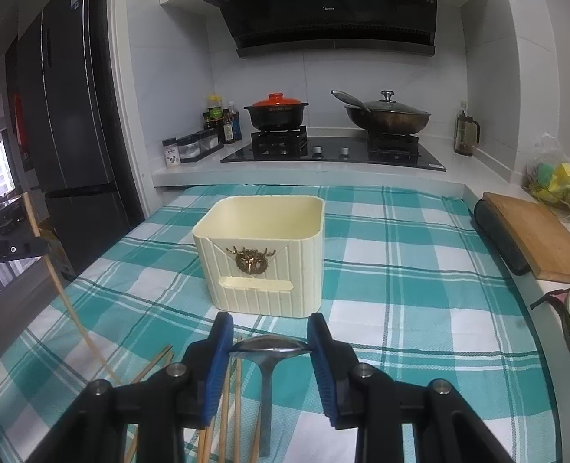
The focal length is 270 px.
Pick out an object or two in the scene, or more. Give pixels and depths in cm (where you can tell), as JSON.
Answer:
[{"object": "metal spoon", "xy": [269, 347]}, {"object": "wok", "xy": [388, 115], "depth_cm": 73.8}, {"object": "teal-and-white tablecloth", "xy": [404, 295], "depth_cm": 35.7}, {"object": "dark fridge", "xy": [70, 144], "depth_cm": 83.7}, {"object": "cream ribbed utensil holder", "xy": [265, 252], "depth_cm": 29.3}, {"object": "wooden cutting board", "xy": [542, 235]}]

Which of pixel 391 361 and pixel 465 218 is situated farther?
pixel 465 218

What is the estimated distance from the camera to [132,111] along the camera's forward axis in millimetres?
717

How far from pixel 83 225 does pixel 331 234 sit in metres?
1.213

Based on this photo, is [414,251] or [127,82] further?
[127,82]

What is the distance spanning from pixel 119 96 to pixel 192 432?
913 mm

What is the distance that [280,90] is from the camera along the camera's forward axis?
1.142 meters

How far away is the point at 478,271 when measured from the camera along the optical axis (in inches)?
14.99

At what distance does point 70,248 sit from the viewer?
122.5cm

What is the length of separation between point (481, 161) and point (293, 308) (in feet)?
3.268

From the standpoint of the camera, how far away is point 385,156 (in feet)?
2.644

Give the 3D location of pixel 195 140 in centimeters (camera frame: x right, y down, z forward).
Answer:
(-33.9, -35.6, 95.1)

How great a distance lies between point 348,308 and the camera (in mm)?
349

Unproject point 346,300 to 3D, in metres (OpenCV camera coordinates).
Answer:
(0.089, 0.096, 0.364)

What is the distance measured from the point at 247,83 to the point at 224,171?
0.656 m

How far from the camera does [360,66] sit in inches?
39.09

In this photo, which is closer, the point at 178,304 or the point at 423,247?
the point at 178,304

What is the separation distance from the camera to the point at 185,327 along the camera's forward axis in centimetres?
33.3
